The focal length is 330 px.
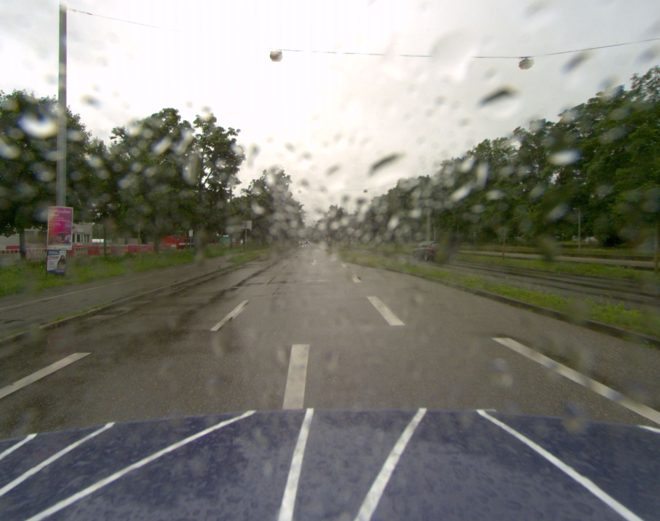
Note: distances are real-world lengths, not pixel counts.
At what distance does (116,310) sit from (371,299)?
668 cm

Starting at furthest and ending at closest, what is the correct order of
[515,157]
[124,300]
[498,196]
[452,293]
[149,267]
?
[515,157]
[498,196]
[149,267]
[452,293]
[124,300]

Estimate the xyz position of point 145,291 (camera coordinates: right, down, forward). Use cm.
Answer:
(-628, 103, 1097)

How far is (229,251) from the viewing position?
122ft

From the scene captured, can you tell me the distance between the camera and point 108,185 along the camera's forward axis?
24.6 metres

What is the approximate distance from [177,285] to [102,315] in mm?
4538

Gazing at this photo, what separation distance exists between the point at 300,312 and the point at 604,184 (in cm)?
4211

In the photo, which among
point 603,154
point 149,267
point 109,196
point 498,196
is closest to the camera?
point 149,267

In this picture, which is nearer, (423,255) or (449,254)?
(449,254)

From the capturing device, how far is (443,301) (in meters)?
8.90

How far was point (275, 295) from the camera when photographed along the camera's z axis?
10.2 m

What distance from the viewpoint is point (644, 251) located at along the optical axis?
95.5 ft

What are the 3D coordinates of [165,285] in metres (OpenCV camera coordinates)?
(-6.20, 0.94, 12.15)

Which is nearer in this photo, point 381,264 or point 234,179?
point 381,264

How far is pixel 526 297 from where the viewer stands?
8.44 metres

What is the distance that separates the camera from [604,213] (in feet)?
116

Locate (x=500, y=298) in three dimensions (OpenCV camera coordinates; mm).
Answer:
(4237, 938, 8700)

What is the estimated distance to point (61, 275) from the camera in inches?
457

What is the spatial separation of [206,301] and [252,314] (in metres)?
2.55

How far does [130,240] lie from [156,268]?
159 ft

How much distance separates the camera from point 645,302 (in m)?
9.66

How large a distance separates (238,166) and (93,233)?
37.3 meters

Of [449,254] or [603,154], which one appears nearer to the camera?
[449,254]
